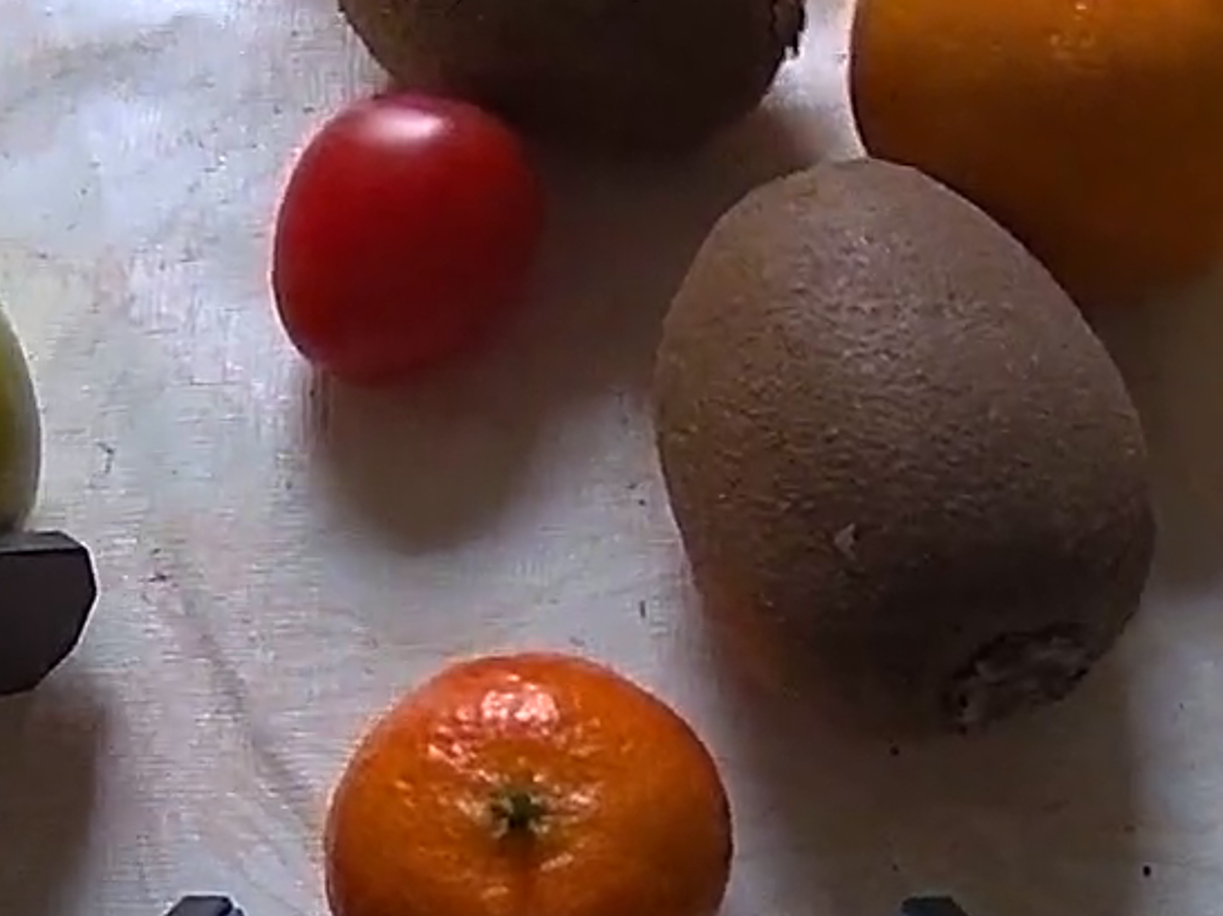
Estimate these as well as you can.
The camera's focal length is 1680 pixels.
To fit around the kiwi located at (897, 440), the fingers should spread 4.9 centimeters.
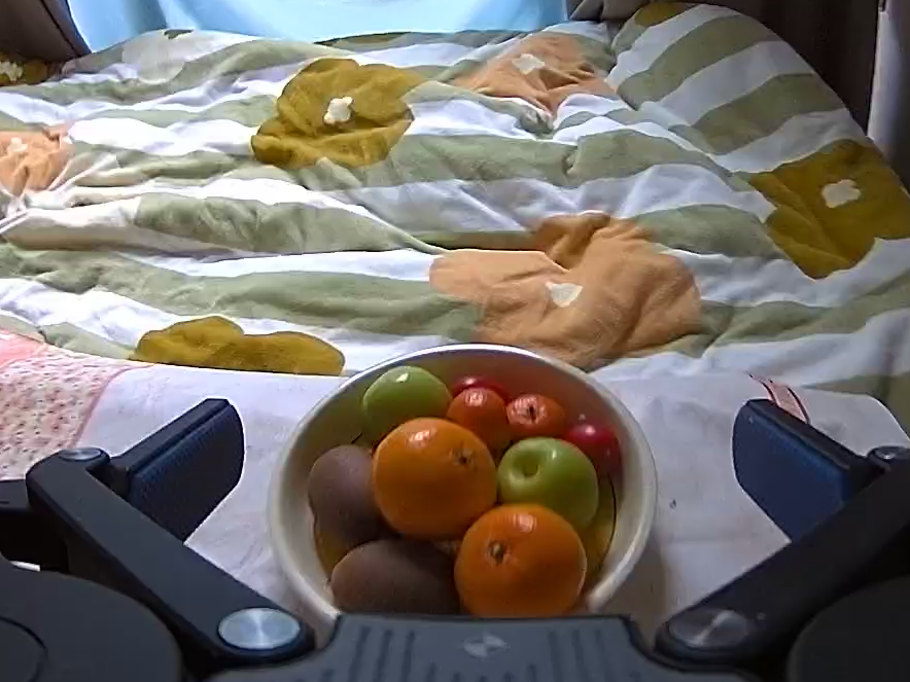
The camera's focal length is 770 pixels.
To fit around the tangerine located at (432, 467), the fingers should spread 5.9 centimeters.
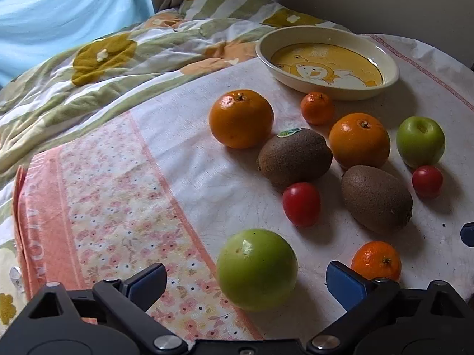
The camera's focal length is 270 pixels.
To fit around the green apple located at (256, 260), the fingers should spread 4.9 centimeters.
